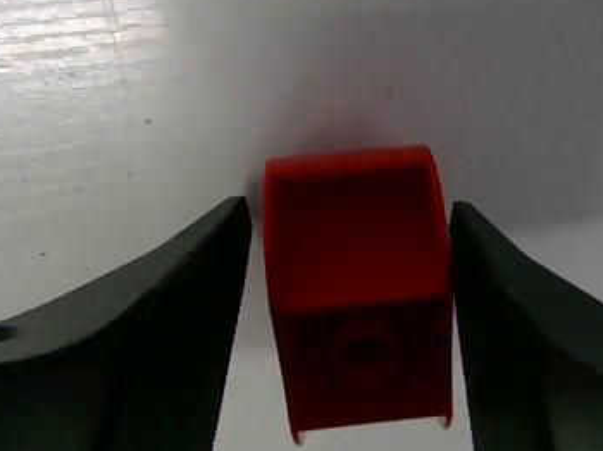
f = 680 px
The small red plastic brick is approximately 1.2 in in width.
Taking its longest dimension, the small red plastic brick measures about 2.0 in.
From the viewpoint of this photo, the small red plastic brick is 4.5 in away.
